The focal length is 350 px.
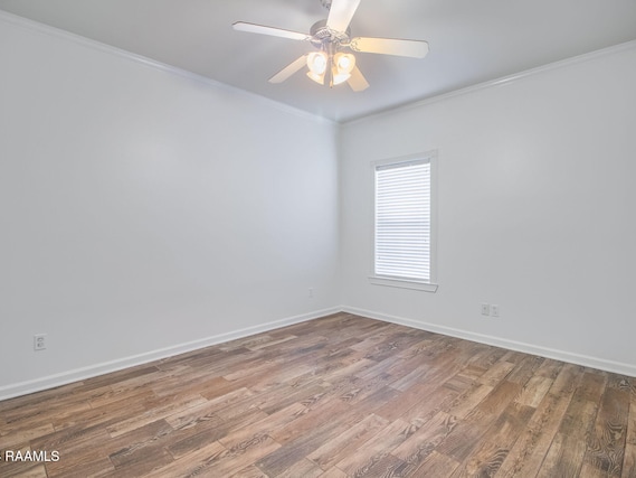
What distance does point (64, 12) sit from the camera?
7.86ft

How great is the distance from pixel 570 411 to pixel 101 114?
4054 millimetres

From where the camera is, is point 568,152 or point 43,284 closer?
point 43,284

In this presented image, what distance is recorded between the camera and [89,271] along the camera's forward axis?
2.76 metres

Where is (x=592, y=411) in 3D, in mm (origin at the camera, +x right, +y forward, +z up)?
(1781, 2243, -1115)

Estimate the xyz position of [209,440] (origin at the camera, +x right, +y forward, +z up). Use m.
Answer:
(-0.61, 1.95, -1.14)

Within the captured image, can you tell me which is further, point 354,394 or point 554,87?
point 554,87

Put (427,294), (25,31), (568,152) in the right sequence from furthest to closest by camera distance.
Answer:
(427,294), (568,152), (25,31)

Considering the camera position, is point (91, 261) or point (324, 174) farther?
point (324, 174)

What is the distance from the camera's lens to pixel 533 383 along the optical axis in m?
2.65

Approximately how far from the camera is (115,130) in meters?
2.89

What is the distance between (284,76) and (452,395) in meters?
2.63

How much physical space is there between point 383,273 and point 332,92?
2.27 meters

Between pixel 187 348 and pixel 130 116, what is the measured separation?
2.17m

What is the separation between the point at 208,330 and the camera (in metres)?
3.51

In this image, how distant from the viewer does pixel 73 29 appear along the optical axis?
2.60 meters

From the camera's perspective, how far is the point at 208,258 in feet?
11.5

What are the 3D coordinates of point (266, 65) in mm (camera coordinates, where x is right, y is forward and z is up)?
(-464, 3120, 1563)

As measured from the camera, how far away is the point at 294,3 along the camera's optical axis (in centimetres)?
225

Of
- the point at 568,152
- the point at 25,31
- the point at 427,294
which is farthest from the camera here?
the point at 427,294

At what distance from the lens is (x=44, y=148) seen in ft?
8.40

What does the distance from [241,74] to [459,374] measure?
3.31 meters

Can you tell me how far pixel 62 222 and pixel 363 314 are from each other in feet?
11.4
